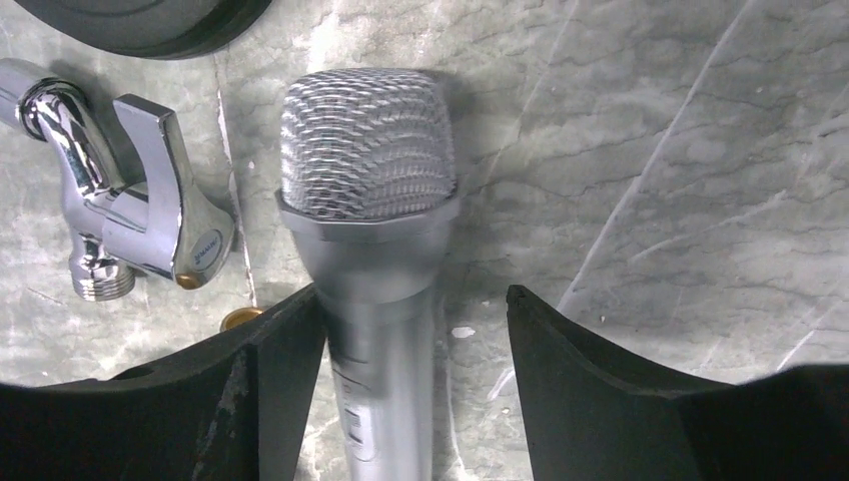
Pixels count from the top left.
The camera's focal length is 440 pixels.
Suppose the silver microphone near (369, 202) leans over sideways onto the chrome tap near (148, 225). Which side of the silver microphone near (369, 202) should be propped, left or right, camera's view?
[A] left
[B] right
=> A
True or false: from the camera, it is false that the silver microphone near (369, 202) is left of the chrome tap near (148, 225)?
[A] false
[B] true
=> B
